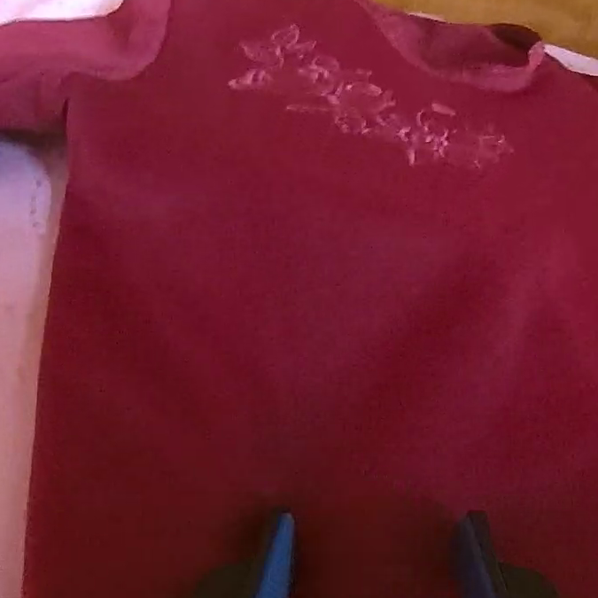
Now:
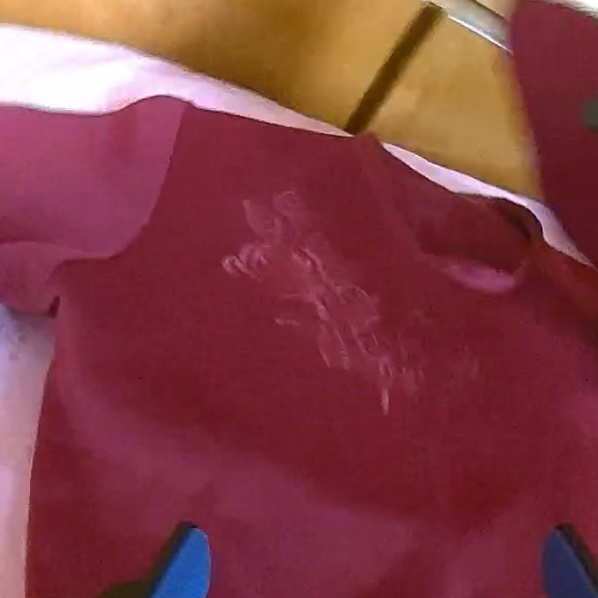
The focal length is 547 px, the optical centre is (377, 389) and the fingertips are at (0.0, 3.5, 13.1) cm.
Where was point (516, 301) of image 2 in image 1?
[532, 97]
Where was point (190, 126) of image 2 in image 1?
out of view
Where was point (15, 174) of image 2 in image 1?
[22, 48]
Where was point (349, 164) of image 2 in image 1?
[344, 7]
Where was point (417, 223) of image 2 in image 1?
[420, 46]
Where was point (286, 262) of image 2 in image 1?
[293, 76]
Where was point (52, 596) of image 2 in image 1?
[73, 355]
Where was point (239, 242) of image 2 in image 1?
[243, 68]
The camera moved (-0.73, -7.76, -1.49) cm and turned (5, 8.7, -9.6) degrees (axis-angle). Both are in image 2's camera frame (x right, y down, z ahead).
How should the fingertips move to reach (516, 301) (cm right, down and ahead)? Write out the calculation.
In image 1: (532, 97)
Lens distortion: too large to triangulate
Depth ≈ 32.4 cm
Right of the camera ≈ 8.5 cm
Down from the camera ≈ -5.4 cm
Offset = (right, down, depth) - fingertips = (8.5, -5.4, 32.4) - (0.0, 3.5, 13.1) = (8.5, -8.9, 19.3) cm
Between the fingers? no
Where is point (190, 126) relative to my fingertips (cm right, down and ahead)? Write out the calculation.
In image 1: out of view, so can't triangulate
Depth ≈ 24.8 cm
Right of the camera ≈ -9.7 cm
Down from the camera ≈ -13.7 cm
Offset = (right, down, depth) - fingertips = (-9.7, -13.7, 24.8) - (0.0, 3.5, 13.1) = (-9.7, -17.2, 11.7) cm
Between the fingers? no
